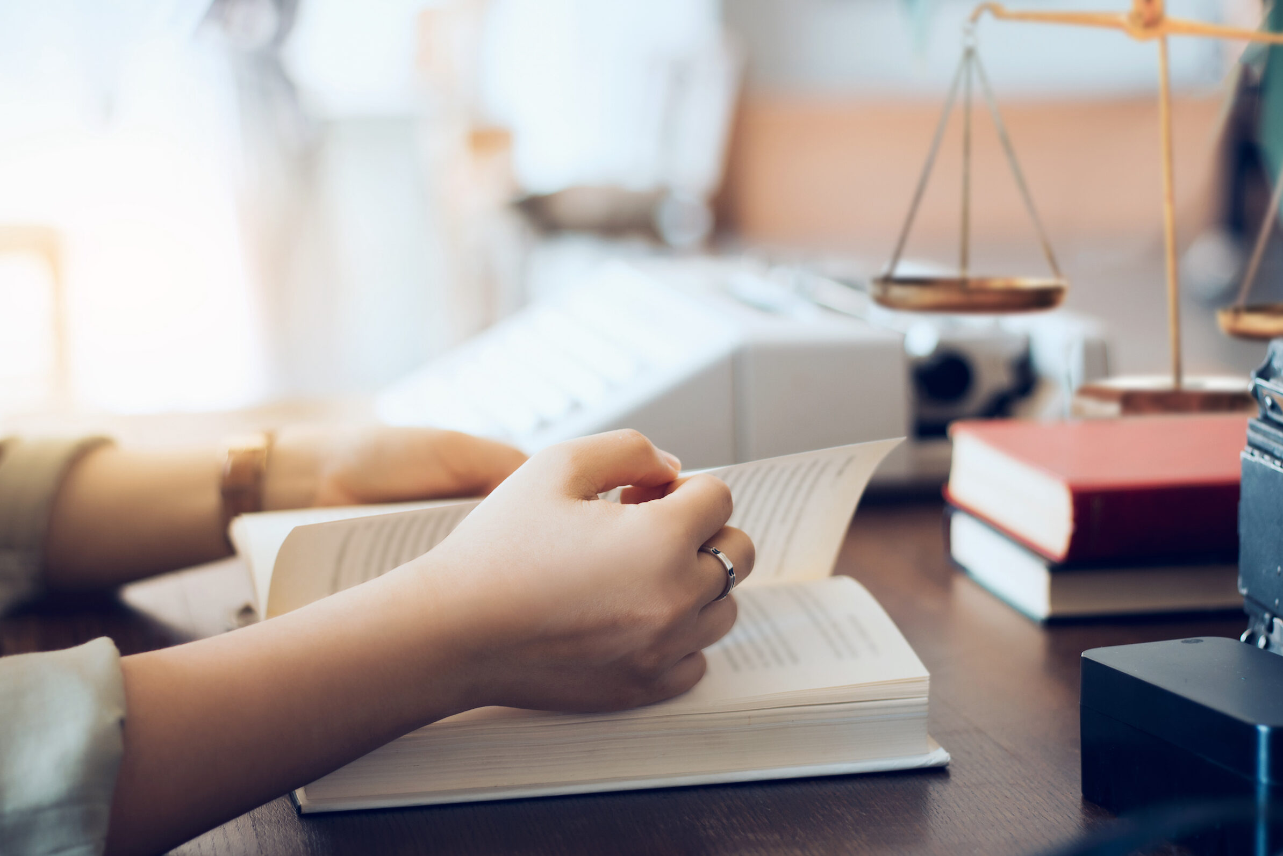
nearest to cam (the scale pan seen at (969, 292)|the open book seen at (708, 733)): The open book
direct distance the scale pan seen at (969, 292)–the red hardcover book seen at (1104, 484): 156 millimetres
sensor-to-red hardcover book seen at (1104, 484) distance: 661 millimetres
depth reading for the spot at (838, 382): 882 millimetres
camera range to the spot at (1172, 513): 669 millimetres
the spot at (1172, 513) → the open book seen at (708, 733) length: 264 millimetres
